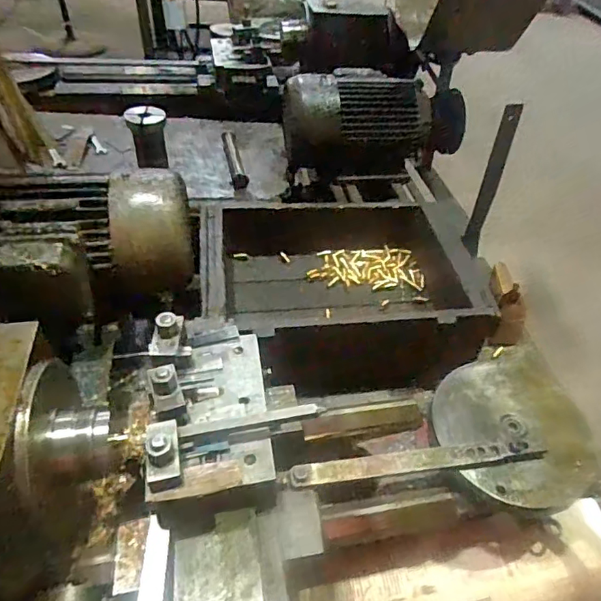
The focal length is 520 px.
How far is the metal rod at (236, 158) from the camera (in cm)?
99.0
